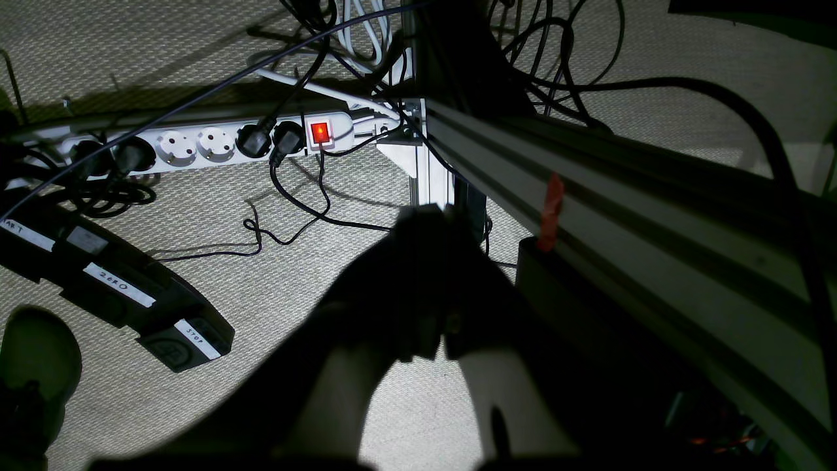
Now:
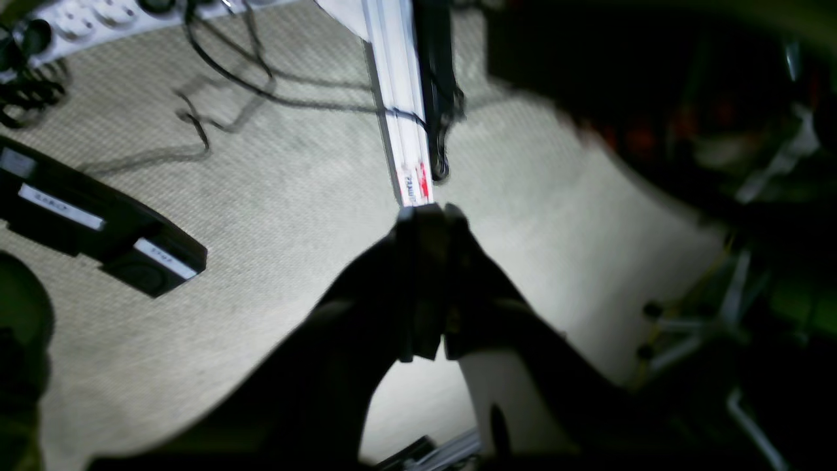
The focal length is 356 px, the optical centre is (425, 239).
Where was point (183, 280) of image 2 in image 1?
[207, 360]
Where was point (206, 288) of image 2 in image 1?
[224, 367]
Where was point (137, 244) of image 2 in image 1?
[176, 324]
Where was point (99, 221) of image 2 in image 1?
[152, 301]
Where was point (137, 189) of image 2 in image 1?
[192, 274]
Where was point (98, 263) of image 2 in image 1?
[136, 334]
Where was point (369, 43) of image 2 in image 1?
[414, 179]
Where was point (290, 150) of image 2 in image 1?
[330, 255]
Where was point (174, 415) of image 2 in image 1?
out of view
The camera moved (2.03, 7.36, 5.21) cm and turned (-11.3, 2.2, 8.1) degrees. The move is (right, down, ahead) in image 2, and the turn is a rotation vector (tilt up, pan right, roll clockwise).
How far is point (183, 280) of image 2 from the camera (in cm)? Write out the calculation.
Same point in image 1: (207, 360)
Lens distortion: small
Corrected for the turn = (207, 360) rotated by (11.3, -2.2, -8.1) degrees = (214, 317)
Parallax in y = 317 - 280 = 37 px
Pixels from centre = 317 - 239 = 78 px
Depth = (focal length * move down - pixels from centre * move ahead) / parallax = (356 * 7.36 - 78 * 5.21) / 37 = (2620.16 - 406.38) / 37 = 2213.78 / 37 = 59.8 cm
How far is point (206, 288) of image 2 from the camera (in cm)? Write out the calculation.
Same point in image 1: (224, 367)
Lens distortion: small
Corrected for the turn = (224, 367) rotated by (11.3, -2.2, -8.1) degrees = (232, 321)
Parallax in y = 321 - 288 = 33 px
Pixels from centre = 321 - 239 = 82 px
Depth = (focal length * move down - pixels from centre * move ahead) / parallax = (356 * 7.36 - 82 * 5.21) / 33 = (2620.16 - 427.22) / 33 = 2192.94 / 33 = 66.5 cm
